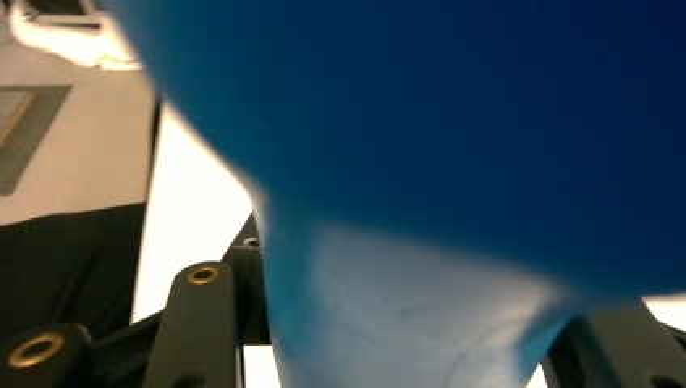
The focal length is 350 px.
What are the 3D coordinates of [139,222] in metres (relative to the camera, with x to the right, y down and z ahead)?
(-0.228, 0.031, 0.395)

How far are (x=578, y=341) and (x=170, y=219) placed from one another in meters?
0.26

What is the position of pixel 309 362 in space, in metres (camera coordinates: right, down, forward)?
(-0.007, 0.036, 0.075)

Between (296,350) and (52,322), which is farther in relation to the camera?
(52,322)

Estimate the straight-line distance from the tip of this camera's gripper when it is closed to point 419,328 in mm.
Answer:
54

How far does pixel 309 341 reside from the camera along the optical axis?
0.234 feet

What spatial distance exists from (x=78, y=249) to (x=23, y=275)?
4.6cm

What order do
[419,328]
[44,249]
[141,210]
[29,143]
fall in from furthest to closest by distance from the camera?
[29,143]
[141,210]
[44,249]
[419,328]

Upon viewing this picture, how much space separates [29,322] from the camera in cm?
31.3

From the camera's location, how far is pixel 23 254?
34.4cm

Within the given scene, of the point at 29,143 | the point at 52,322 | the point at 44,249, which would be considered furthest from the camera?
the point at 29,143

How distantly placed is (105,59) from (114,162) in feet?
2.23

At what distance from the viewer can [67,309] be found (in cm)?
33.1

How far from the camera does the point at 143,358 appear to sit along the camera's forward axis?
0.217 ft

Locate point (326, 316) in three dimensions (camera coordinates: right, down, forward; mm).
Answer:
(-3, 23, 65)

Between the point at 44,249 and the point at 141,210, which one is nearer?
the point at 44,249

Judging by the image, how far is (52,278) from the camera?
33.6 cm

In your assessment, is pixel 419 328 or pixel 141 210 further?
pixel 141 210

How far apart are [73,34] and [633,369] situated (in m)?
1.88

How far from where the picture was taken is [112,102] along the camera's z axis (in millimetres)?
1313

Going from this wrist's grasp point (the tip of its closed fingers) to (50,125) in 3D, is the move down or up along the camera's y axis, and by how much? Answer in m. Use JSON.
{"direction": "up", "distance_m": 0.246}

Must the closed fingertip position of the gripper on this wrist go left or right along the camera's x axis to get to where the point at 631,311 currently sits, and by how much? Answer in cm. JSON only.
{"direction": "right", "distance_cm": 4.4}

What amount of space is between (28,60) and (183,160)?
1690 mm

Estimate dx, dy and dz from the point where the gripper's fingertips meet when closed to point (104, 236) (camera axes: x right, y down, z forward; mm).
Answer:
(-264, 37, 263)

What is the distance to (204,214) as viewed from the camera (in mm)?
262

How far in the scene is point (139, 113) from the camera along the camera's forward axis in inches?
50.59

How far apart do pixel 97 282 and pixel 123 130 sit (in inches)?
41.17
